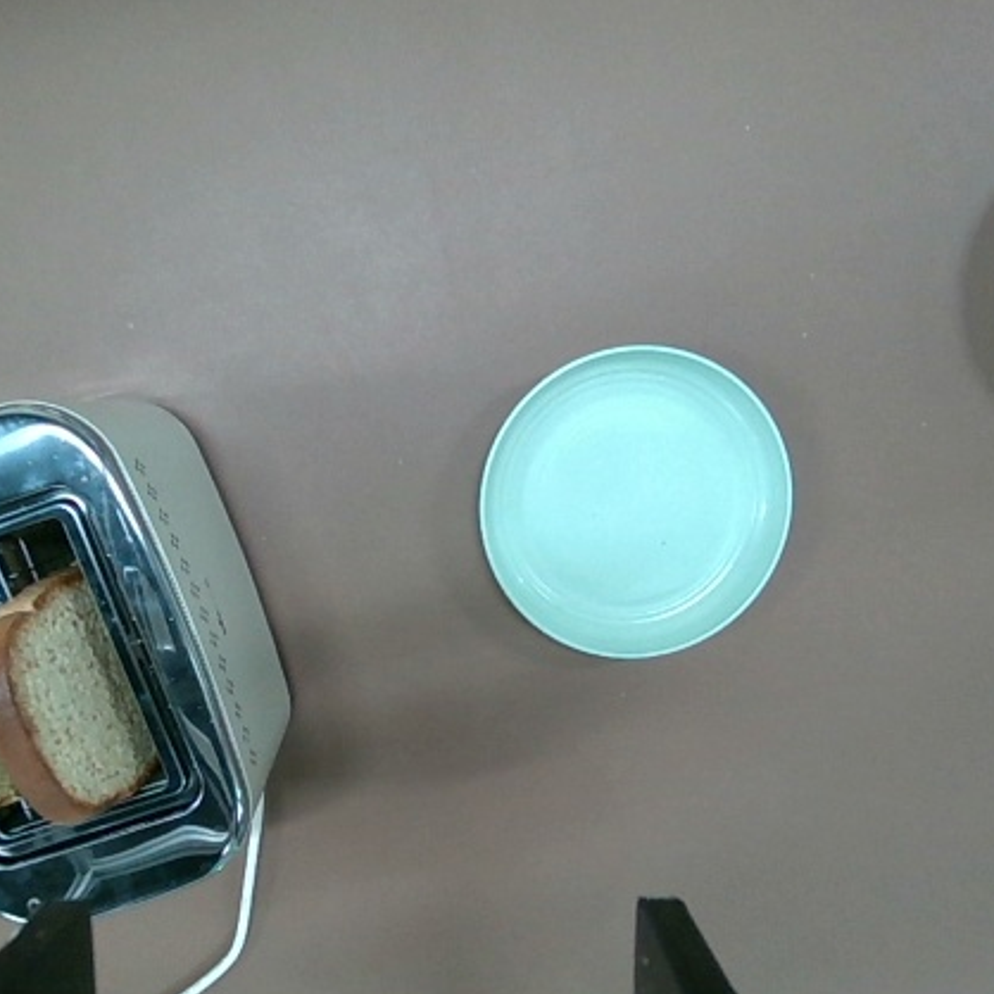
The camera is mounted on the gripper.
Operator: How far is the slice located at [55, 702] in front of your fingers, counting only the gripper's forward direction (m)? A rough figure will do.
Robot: 0.24 metres
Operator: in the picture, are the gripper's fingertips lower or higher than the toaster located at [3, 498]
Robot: lower
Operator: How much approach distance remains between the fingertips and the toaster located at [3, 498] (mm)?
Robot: 255 millimetres
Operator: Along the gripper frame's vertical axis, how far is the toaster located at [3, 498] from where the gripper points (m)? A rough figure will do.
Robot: 0.07 metres up
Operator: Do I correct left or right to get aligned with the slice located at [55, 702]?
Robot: left
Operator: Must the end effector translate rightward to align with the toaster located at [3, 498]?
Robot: no
